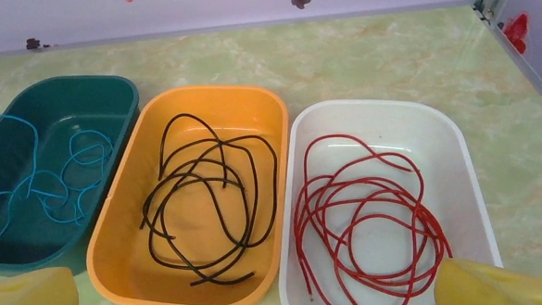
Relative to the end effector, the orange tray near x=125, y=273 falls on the left.
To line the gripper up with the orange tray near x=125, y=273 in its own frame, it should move 11.9 cm to the left and 18.7 cm down.
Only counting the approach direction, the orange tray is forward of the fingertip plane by 18.9 cm.
